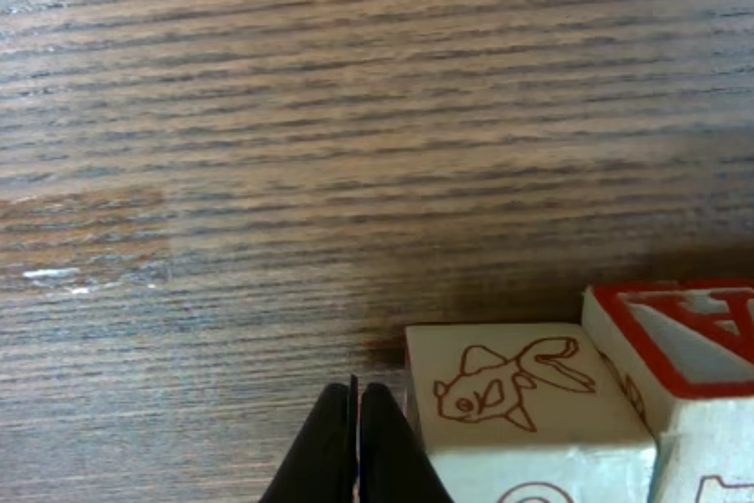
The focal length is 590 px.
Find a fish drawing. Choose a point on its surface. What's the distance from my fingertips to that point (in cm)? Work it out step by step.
Where the fingertips would meet: pixel (356, 411), depth: about 9.5 cm
Fish drawing: pixel (481, 397), depth: about 8.4 cm
Forward = object depth - fingertip depth = 8.4 - 9.5 = -1.1 cm
Right of the fingertips: about 1.8 cm
Down from the fingertips: about -0.6 cm
Distance = sqrt(forward^2 + right^2 + down^2) = sqrt((-1.1)^2 + 1.8^2 + (-0.6)^2) = 2.2 cm
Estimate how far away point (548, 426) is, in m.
0.079
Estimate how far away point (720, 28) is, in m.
0.085
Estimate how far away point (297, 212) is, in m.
0.095
